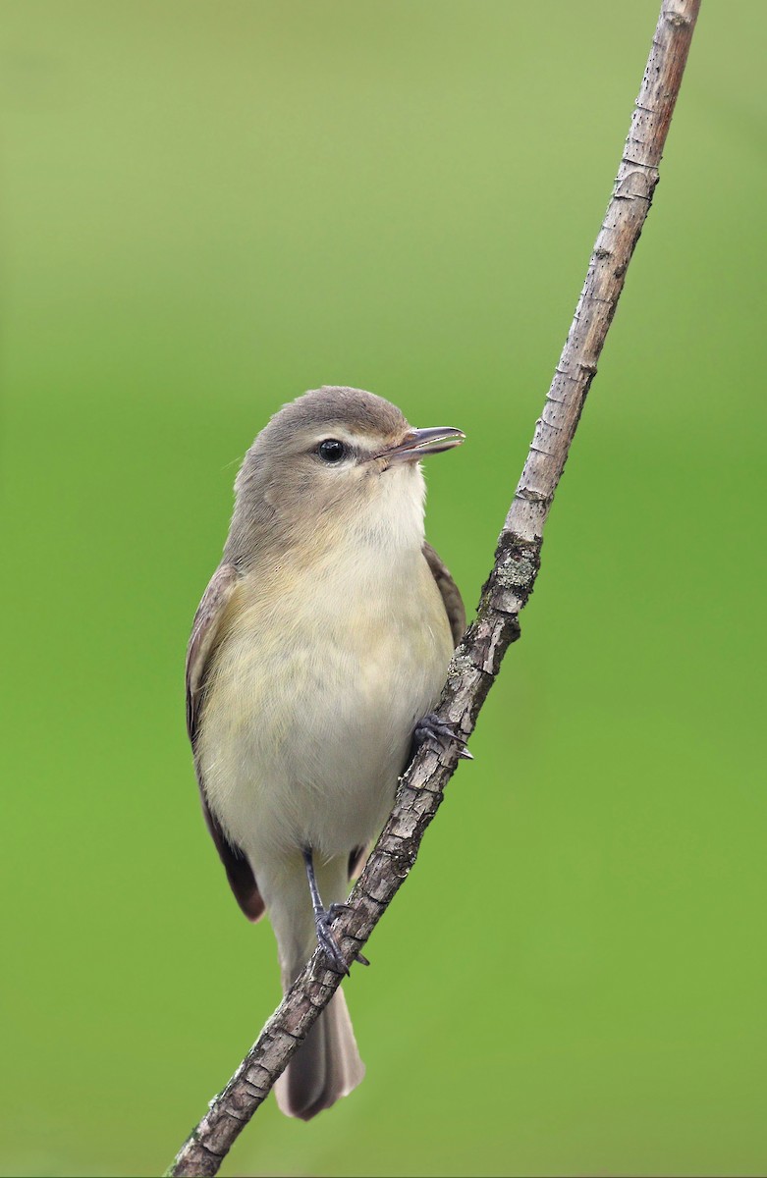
**If I'm looking through this camera, how far away is the spot at (269,640), in centimetres?**
26.1 cm

**Would the spot at (389,698) be more than 50 cm from the camera in this shot? Yes or no?**
No

**Is the camera more than 10 cm away from the bird? Yes or no?**
Yes

**So how far away from us is the spot at (302,484) in this picture, in centimetres?**
26.7 cm

